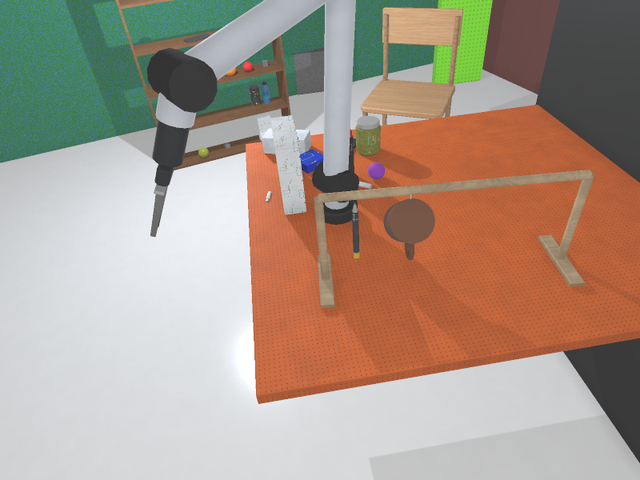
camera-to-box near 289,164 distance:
1.141 meters
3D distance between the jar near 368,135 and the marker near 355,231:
0.558 meters
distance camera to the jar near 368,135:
1.398 meters
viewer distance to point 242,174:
2.891 meters
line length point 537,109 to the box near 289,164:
1.002 meters
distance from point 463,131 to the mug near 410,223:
0.771 meters
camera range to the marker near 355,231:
0.934 meters
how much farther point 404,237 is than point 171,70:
0.203 meters
